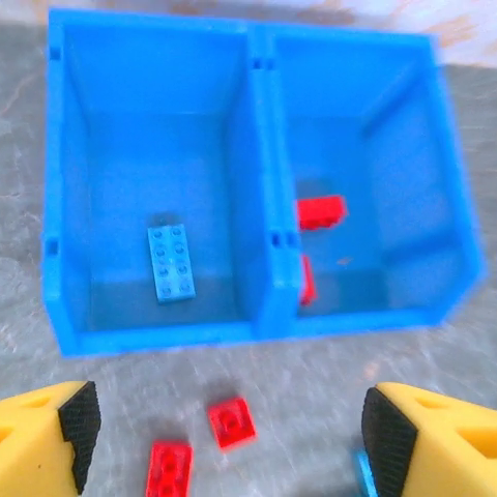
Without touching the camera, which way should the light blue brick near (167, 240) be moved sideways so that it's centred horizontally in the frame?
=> right
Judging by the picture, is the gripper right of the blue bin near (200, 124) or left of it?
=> right
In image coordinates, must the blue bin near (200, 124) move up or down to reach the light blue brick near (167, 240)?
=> down
